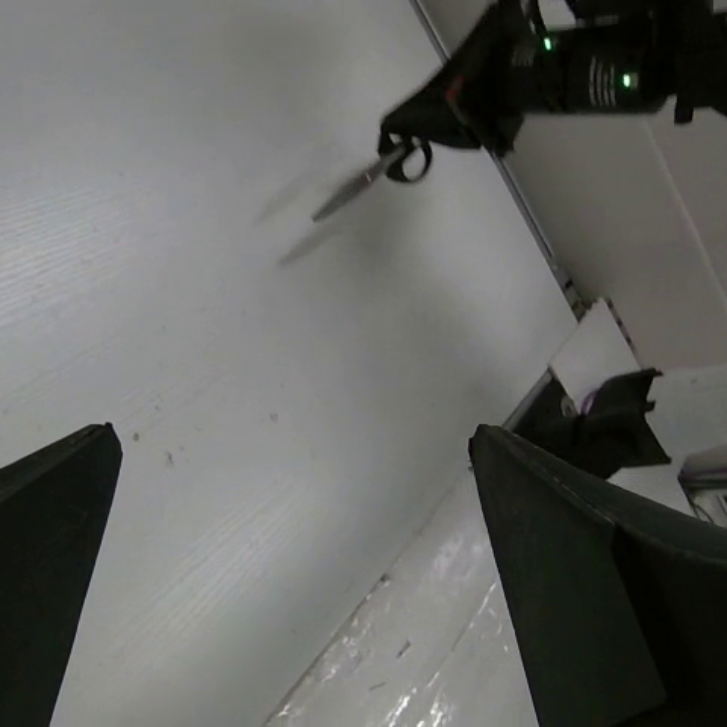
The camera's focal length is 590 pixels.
Which direction and how far sideways to align the fingertips with the scissors in millimetres?
Answer: It's 72 mm right.
